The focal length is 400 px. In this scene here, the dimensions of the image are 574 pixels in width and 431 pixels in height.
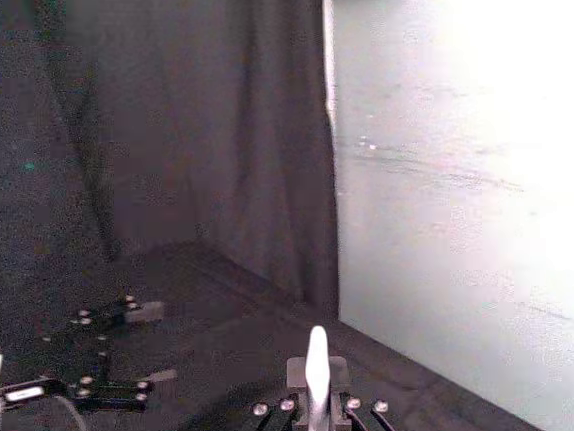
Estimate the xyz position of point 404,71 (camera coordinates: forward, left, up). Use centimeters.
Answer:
(70.4, -21.0, 25.7)

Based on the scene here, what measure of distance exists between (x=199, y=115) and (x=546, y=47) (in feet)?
1.923

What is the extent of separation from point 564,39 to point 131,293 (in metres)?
0.746

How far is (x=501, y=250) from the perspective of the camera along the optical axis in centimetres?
65.7

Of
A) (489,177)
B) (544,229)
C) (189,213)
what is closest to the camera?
(544,229)

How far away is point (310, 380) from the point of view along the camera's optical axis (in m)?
0.142

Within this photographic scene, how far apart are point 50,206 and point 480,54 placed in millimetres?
761

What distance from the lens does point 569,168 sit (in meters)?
0.554

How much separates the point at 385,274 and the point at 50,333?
0.672 meters

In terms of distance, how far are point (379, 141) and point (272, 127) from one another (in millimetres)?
223

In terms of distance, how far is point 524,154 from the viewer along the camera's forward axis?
1.943 feet

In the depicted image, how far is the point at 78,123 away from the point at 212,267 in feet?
1.133

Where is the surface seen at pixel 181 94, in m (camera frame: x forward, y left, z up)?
(0.759, 0.202, 0.232)

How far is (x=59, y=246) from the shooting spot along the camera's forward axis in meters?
0.731

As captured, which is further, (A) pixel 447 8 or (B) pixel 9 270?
(B) pixel 9 270

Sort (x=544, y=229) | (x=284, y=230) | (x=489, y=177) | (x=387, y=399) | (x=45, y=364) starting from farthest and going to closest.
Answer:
(x=284, y=230), (x=489, y=177), (x=544, y=229), (x=387, y=399), (x=45, y=364)

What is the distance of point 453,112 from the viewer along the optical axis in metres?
0.657

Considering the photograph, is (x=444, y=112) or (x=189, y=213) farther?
(x=189, y=213)

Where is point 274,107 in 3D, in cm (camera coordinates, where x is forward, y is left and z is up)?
(82.2, 2.6, 22.4)

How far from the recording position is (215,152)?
0.823m

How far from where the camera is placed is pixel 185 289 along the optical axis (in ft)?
2.188

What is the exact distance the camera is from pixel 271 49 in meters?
0.786

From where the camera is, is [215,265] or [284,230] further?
[284,230]
